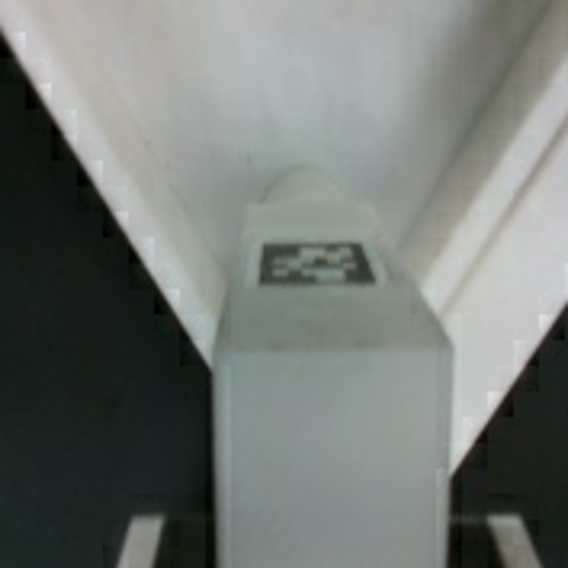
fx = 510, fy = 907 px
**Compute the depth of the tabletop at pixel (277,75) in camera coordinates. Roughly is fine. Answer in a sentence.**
From the viewpoint of this photo, the tabletop at pixel (277,75) is 148 mm away.

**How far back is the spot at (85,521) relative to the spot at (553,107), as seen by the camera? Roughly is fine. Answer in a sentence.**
The depth gap between the spot at (553,107) and the farther spot at (85,521) is 44 mm.

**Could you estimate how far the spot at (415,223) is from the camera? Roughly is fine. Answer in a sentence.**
Relative to the camera, the spot at (415,223) sits at a depth of 155 mm.

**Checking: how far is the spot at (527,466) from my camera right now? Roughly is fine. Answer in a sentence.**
Measured from the camera, the spot at (527,466) is 170 mm away.

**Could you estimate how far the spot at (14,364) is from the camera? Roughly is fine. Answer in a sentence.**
The range from the camera to the spot at (14,364) is 160 mm.

